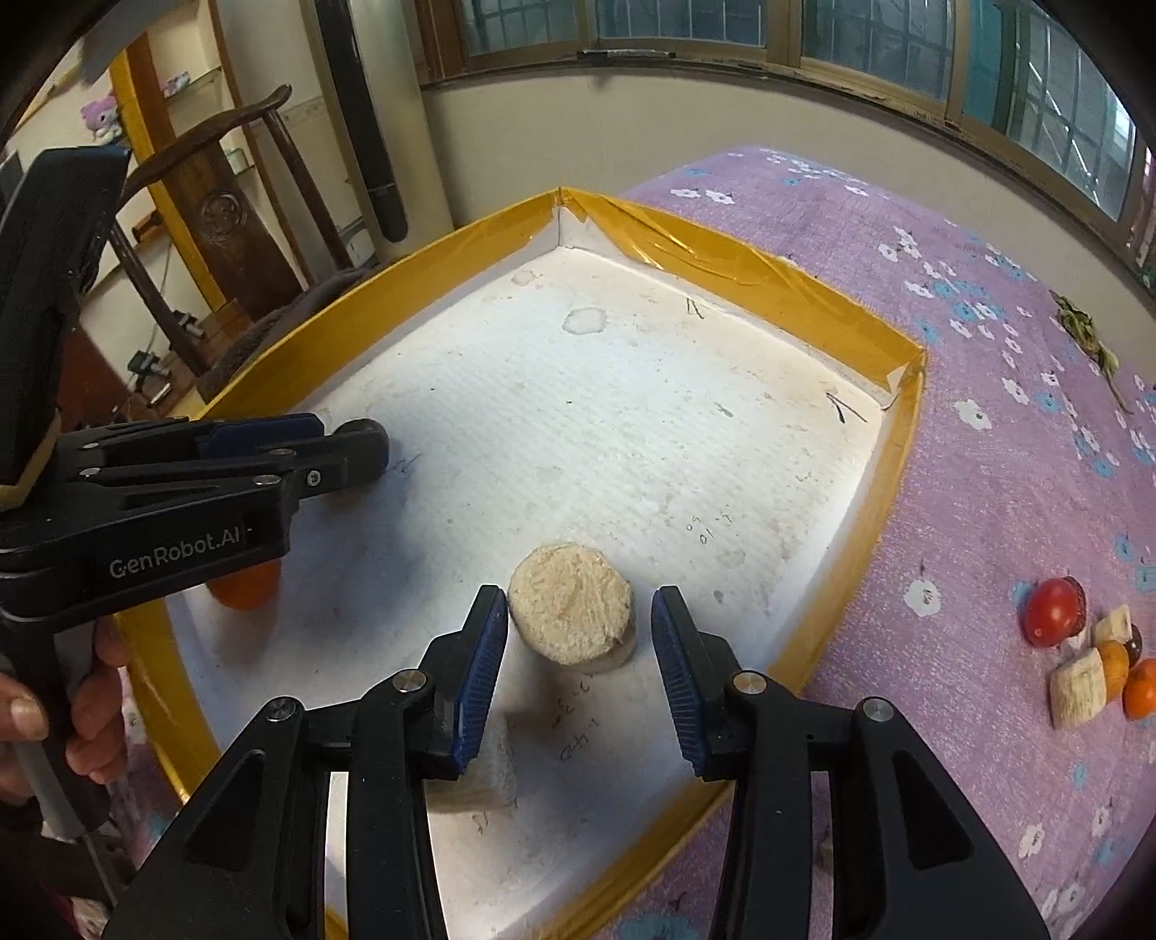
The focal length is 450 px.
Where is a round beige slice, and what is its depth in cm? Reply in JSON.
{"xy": [571, 615], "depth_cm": 11.3}
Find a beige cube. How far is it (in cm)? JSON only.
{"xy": [485, 774], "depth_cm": 9.0}
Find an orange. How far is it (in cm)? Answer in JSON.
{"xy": [246, 586], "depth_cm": 12.6}
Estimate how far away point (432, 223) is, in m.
1.542
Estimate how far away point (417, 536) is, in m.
0.157
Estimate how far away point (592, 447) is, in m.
0.174
